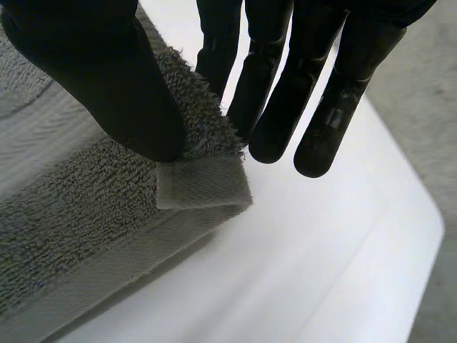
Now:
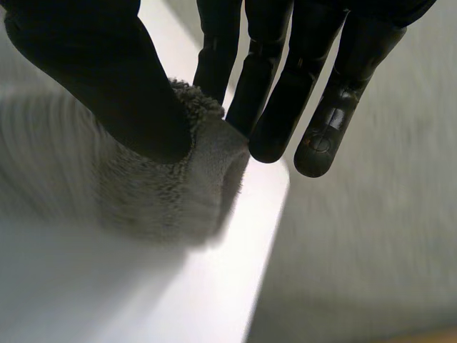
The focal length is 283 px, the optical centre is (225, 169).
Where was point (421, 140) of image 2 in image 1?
out of view
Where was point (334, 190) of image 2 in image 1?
out of view
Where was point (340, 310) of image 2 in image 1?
out of view
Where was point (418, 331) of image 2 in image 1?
out of view
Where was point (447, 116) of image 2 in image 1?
out of view
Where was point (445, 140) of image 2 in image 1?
out of view
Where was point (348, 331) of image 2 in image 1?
out of view
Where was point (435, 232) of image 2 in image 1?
out of view
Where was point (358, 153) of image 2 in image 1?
out of view
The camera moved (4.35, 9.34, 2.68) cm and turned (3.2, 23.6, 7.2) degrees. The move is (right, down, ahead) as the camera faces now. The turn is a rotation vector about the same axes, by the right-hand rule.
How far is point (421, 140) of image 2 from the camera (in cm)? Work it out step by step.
In image 1: out of view, so can't triangulate
Depth by eye ~ 55.9 cm
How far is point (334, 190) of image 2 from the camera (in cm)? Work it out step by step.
In image 1: out of view, so can't triangulate
Depth by eye ~ 65.6 cm
